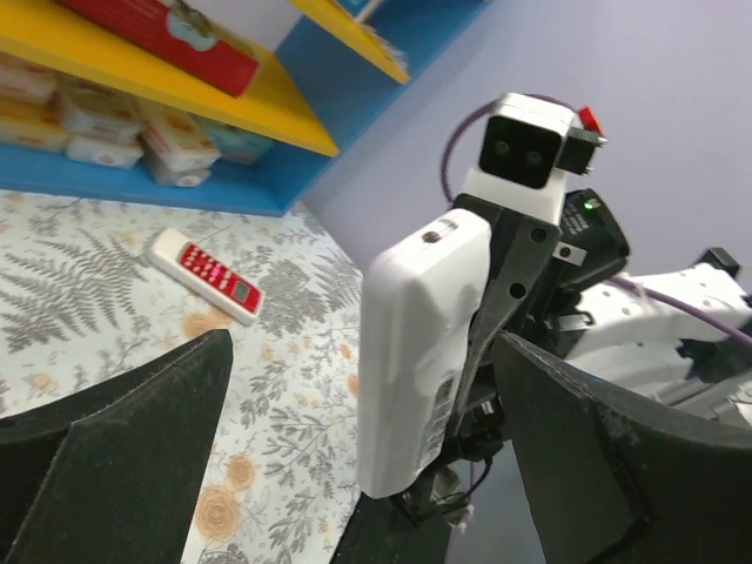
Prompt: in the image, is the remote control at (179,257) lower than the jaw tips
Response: No.

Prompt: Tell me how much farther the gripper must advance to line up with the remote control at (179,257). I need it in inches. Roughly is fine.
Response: Approximately 10 inches.

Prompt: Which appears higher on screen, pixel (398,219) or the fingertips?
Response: Pixel (398,219).

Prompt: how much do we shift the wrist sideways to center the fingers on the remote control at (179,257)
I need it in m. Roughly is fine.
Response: 0.19 metres to the left.

